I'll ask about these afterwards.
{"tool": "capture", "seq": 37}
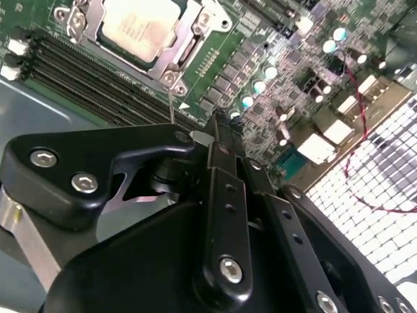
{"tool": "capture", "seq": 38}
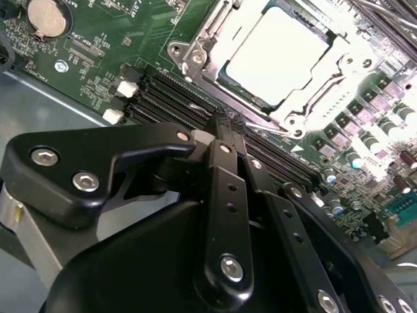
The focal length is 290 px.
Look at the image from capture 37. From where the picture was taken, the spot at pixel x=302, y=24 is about 17.2 cm away.
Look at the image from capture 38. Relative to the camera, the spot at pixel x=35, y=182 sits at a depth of 6.6 cm.
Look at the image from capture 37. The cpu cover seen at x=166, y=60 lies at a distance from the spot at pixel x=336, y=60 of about 11.7 cm.
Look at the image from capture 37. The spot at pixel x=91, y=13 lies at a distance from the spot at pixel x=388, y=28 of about 19.6 cm.
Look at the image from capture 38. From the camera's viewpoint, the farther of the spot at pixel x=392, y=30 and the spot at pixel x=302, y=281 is the spot at pixel x=392, y=30.
